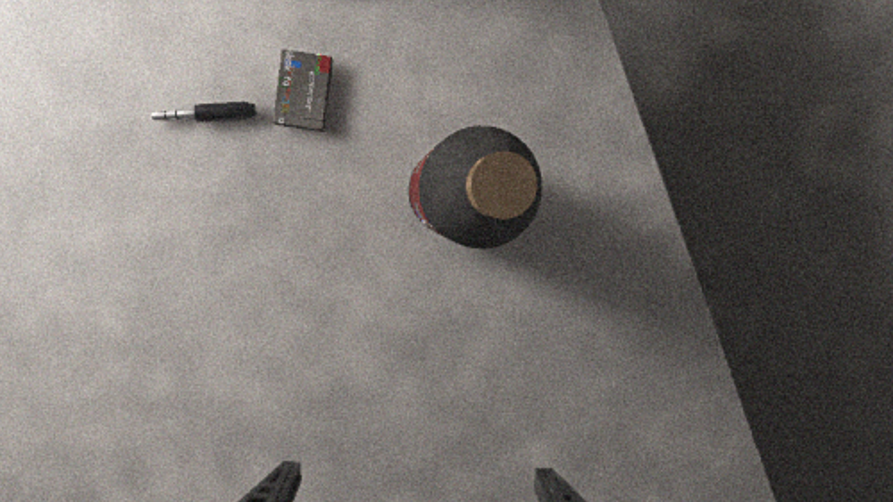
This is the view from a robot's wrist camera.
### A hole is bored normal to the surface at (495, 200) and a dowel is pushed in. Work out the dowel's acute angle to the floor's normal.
0 degrees

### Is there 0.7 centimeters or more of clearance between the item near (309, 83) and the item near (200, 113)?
Yes

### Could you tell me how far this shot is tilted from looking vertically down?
9 degrees

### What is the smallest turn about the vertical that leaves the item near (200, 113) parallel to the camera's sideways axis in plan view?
4 degrees

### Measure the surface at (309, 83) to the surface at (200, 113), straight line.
7.8 centimeters

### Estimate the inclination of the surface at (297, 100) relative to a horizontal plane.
0 degrees

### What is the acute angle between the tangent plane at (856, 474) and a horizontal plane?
90 degrees

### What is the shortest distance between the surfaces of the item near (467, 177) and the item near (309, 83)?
7.0 centimeters

